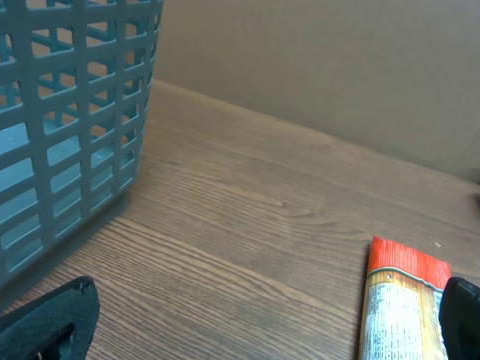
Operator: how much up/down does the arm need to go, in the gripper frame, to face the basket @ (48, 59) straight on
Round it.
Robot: 5 cm up relative to the gripper axis.
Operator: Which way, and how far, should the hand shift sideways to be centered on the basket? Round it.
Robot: Probably 11 cm left.
